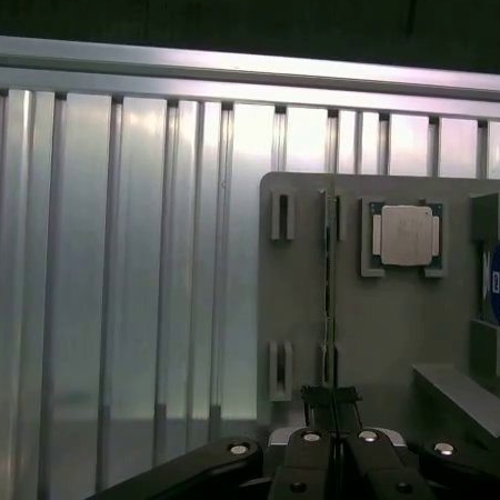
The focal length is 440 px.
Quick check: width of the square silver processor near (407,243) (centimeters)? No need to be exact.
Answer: roughly 4 centimeters
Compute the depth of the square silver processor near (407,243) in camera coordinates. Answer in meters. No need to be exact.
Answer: roughly 0.32 meters
